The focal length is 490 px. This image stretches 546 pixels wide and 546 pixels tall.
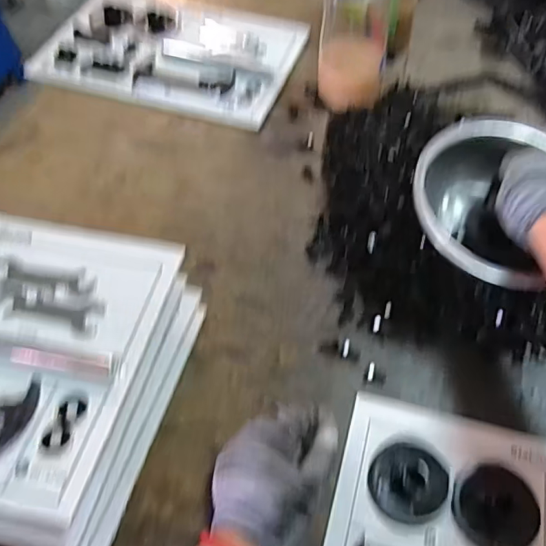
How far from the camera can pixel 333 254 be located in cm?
55.1

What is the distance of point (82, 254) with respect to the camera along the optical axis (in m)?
0.469

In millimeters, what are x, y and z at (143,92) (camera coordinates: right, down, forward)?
(-183, -258, 710)

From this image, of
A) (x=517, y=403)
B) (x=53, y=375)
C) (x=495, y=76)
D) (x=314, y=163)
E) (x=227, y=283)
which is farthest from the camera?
(x=495, y=76)

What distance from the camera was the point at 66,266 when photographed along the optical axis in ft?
1.523

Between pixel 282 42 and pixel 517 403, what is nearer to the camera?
pixel 517 403

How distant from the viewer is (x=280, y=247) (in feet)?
1.902

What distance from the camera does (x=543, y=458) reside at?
17.23 inches

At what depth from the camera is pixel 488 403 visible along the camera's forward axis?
0.470 meters

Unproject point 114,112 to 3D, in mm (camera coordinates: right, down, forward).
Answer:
(-217, -223, 697)

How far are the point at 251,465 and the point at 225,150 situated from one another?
1.347 feet

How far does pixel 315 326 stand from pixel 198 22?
0.563 meters

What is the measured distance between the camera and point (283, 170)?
2.069 feet

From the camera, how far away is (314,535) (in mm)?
419

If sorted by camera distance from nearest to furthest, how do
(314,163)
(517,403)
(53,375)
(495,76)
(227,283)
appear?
(53,375)
(517,403)
(227,283)
(314,163)
(495,76)

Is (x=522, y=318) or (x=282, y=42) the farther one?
(x=282, y=42)

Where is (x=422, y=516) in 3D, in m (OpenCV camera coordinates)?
(0.129, 0.207, 0.421)

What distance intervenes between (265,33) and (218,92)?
157 millimetres

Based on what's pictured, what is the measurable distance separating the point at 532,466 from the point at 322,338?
22.6cm

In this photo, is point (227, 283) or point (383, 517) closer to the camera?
point (383, 517)

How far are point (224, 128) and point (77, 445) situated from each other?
0.444m

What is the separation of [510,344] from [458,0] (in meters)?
0.652

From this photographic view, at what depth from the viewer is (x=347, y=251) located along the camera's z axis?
0.543m
